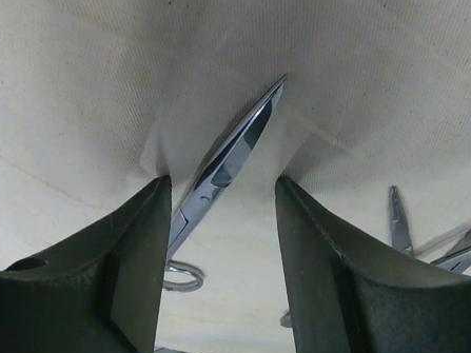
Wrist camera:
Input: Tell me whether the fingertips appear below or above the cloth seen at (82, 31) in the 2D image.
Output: below
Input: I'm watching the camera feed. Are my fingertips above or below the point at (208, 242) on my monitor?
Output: above
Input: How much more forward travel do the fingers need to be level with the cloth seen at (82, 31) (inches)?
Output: 0.2 in
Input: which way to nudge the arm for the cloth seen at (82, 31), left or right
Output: left
